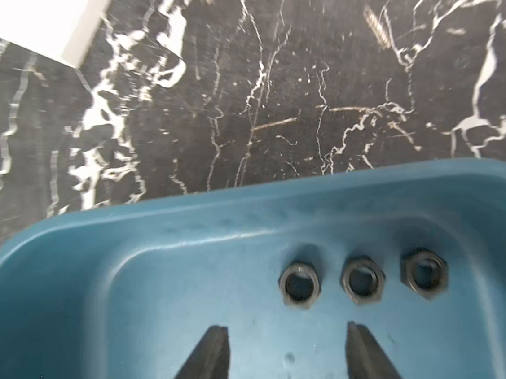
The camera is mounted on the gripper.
1. For the next grasp on the dark nut near (362, 280), shift left or shift right?
right
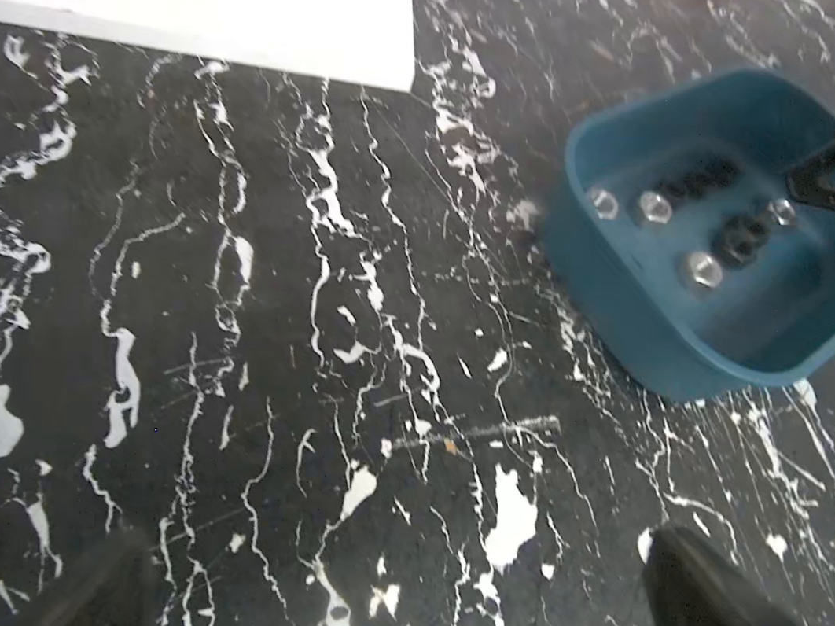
2. For the next grasp on the silver nut near (657, 208), shift left or shift right?
right
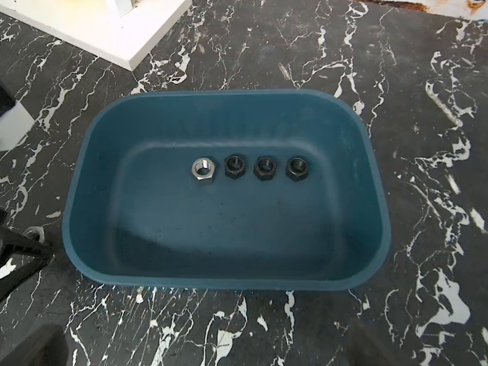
3. For the next grasp on the dark nut near (296, 168), shift left or shift right?
right
